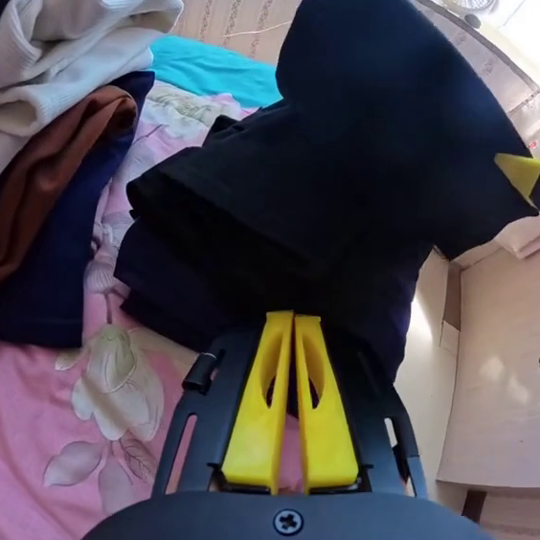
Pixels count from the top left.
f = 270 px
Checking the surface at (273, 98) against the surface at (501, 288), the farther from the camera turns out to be the surface at (501, 288).
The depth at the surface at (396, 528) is three centimetres.
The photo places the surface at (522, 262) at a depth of ninety-three centimetres.
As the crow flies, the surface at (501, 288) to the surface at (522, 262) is seventeen centimetres.
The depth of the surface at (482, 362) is ninety-four centimetres.
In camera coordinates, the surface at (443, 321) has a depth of one hundred fifteen centimetres.
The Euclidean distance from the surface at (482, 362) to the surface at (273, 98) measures one hundred thirty centimetres.
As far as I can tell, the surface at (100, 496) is fourteen centimetres from the camera.
